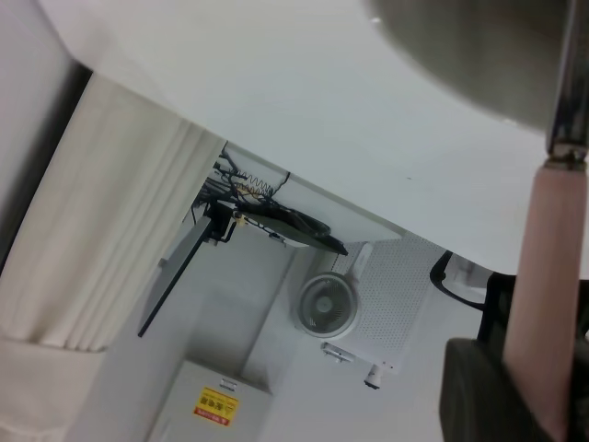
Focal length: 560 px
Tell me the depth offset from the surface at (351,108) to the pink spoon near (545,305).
around -0.31m
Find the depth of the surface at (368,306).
around 2.70m
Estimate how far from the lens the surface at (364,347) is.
around 2.71m
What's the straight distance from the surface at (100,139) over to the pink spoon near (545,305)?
around 0.64m
